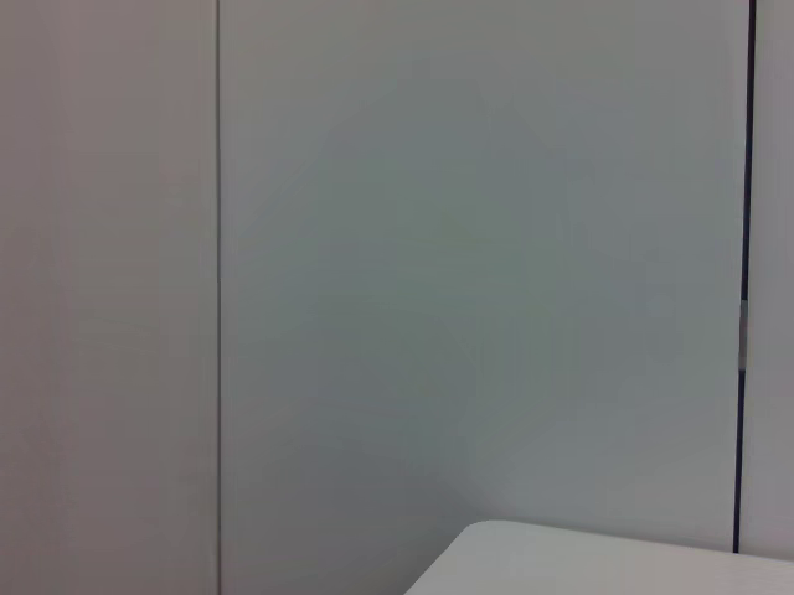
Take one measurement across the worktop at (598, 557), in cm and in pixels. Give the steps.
Physical size ~ 22.0 cm
Endpoints: (438, 557), (768, 557)
Apparent size = 768 - 438 = 330 px
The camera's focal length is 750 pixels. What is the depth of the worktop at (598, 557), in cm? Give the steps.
Distance = focal length * physical size / apparent size = 750 * 22.0 / 330 = 50.0 cm
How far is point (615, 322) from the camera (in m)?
0.53
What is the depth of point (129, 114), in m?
0.65
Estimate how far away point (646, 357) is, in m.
0.52
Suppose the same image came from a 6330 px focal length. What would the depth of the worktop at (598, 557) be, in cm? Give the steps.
Distance = focal length * physical size / apparent size = 6330 * 22.0 / 330 = 422.0 cm
